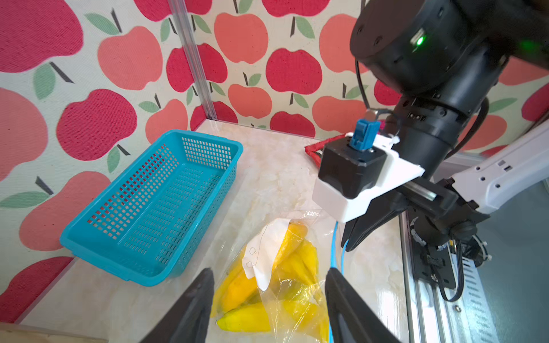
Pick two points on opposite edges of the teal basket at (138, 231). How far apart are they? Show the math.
True span ≈ 36.1 cm
Opposite edges: (111, 273), (190, 131)
Span in the image = √((190 - 111)² + (273 - 131)²) = 162 px
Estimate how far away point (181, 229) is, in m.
0.485
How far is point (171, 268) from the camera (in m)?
0.326
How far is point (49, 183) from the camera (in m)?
0.417
